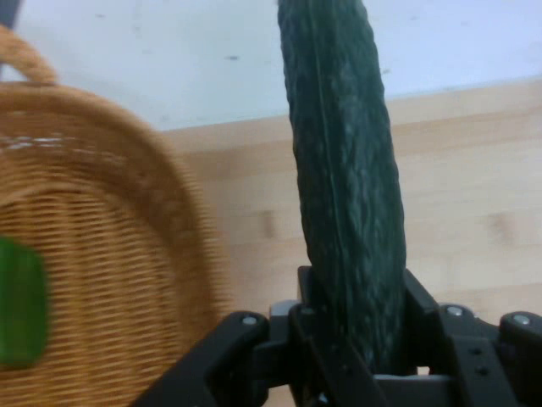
The vector from the basket @ column 102, row 254 to the cucumber @ column 343, row 178 has a length of 10 in.
The vector from the green pepper @ column 19, row 314 to pixel column 414, row 224 has a length of 10 in.
The vector from pixel column 41, row 14 to pixel column 96, row 261 has a length of 9 in.
The vector from pixel column 167, row 223 to pixel column 284, row 334 has a length of 8 in.
The vector from pixel column 61, row 312 to pixel column 395, row 365 has a length of 10 in.
Of the green pepper @ column 19, row 314 and the cucumber @ column 343, row 178, the more distant from the viewpoint is the green pepper.
Pixel column 61, row 312 appears at a camera distance of 13 in.
The depth of the basket @ column 102, row 254 is 14 in.
